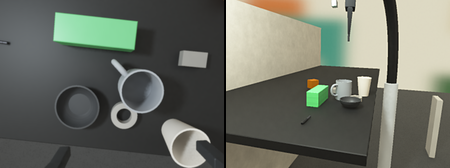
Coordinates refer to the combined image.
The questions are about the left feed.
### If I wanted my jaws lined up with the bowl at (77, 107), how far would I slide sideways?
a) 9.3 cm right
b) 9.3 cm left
b) 9.3 cm left

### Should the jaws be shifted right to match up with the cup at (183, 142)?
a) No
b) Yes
b) Yes

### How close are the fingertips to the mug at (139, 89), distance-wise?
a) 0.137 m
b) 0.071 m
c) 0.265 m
c) 0.265 m

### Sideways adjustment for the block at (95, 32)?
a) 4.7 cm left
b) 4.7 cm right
a) 4.7 cm left

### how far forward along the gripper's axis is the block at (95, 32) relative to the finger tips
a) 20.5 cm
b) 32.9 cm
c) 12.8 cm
a) 20.5 cm

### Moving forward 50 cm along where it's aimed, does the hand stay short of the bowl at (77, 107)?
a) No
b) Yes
a) No

